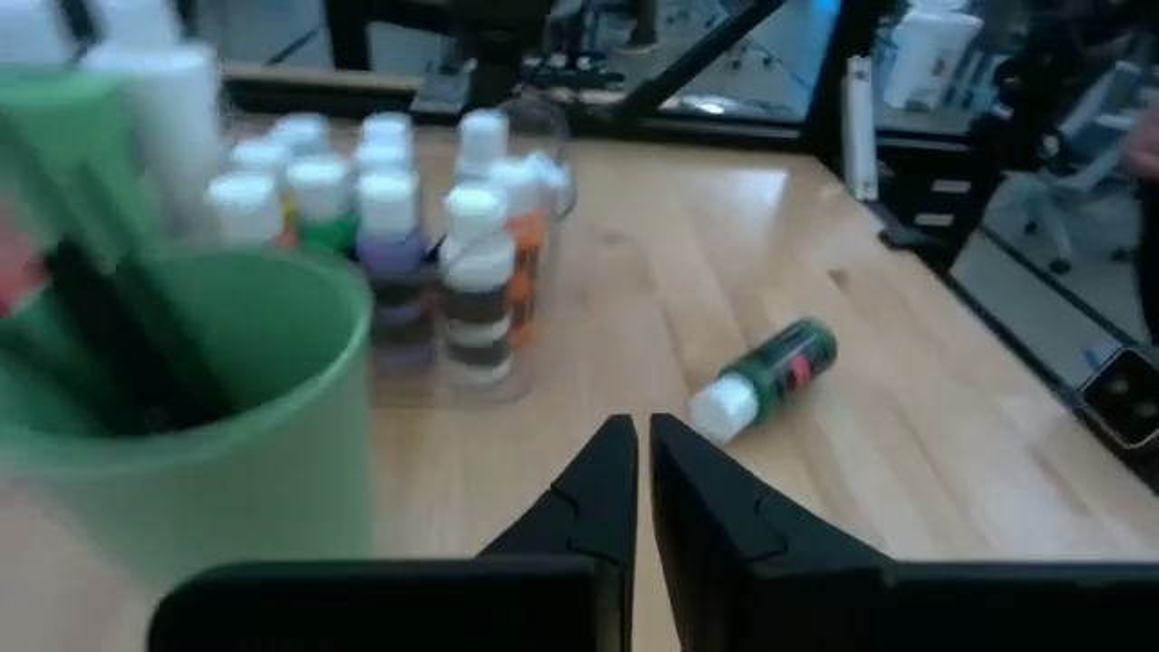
the white-capped bottle near (477, 250) aperture needed: 3.0 cm
the white-capped bottle near (477, 250) end-to-end length: 10.0 cm
d(the smooth green cup near (243, 489), the white cap near (727, 404)): 21.2 cm
